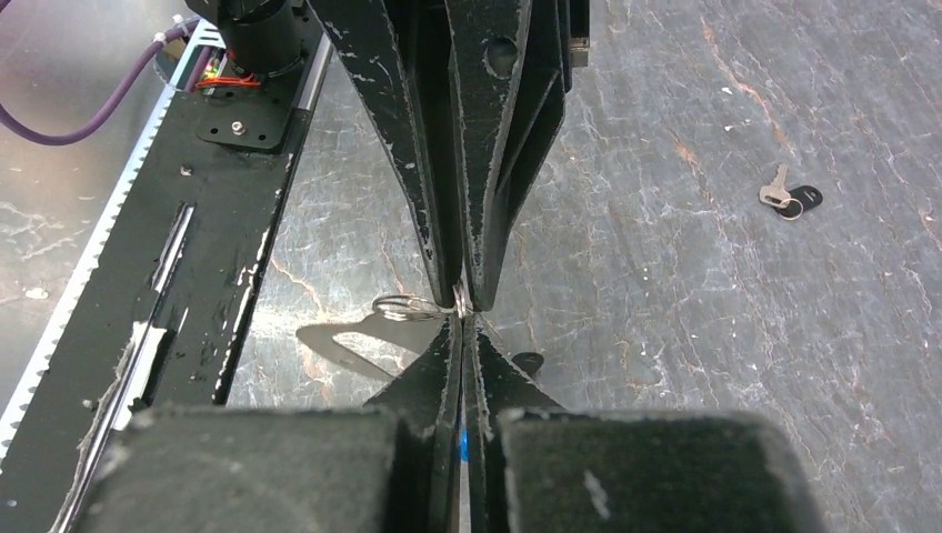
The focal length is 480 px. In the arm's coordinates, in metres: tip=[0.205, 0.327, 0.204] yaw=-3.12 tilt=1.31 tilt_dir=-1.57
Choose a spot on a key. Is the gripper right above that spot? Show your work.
Key: at (773, 194)
Where the gripper would land: (440, 409)
Gap right in the image ≈ 0.285 m
Gap up in the image ≈ 0.182 m
Image right, in the arm's axes = (cos(yaw), sin(yaw)) = (cos(-3.12), sin(-3.12)) = (-1.000, -0.022)
Image up, in the arm's axes = (-sin(yaw), cos(yaw)) = (0.022, -1.000)
Move = gap right * image right + gap up * image up = 0.285 * (-1.000, -0.022) + 0.182 * (0.022, -1.000) = (-0.281, -0.188) m
Goal = tip + move = (0.205, 0.327) + (-0.281, -0.188) = (-0.076, 0.139) m
Distance to move = sqrt((-0.281)^2 + (-0.188)^2) = 0.338 m
Lined up (within 0.02 m)? 0.338 >= 0.02, so no
